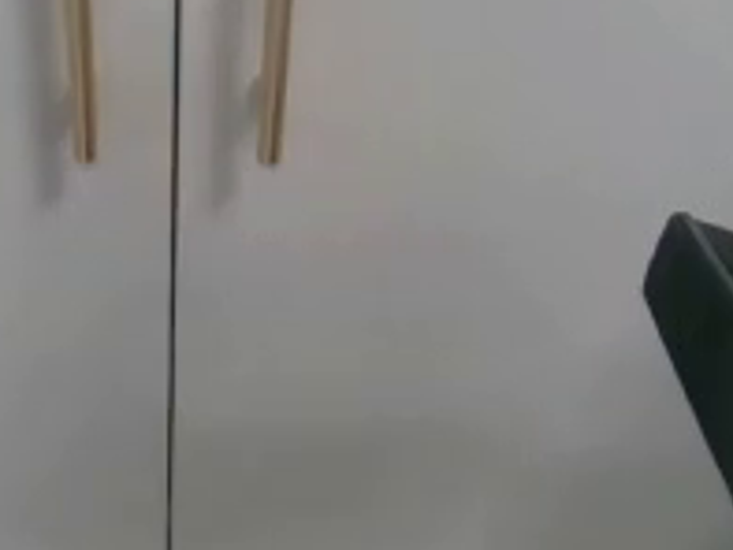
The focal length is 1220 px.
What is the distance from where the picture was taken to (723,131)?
23.90 inches

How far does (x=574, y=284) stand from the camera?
2.180 feet

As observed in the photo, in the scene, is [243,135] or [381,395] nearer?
[243,135]

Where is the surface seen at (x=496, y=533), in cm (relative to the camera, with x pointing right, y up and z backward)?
(8.1, -17.0, -81.8)

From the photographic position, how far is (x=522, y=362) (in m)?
0.70

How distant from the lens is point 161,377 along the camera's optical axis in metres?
0.67

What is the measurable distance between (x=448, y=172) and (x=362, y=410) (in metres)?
0.18

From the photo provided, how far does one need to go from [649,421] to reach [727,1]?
284 mm

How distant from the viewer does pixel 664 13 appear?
55.6cm

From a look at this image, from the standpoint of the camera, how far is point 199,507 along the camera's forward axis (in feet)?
2.50

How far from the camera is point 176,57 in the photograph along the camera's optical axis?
53.3cm

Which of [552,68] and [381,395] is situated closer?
[552,68]

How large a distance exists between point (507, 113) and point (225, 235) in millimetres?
147

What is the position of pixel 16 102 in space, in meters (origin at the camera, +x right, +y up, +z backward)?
(-0.159, 0.079, -0.535)

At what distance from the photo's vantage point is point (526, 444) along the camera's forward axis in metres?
0.76

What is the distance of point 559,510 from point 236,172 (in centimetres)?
35.5

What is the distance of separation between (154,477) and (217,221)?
21.2cm

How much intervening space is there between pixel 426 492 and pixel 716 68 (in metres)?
0.32

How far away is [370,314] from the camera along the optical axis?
660 millimetres

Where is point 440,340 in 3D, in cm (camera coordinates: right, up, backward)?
(3.7, -3.6, -68.1)
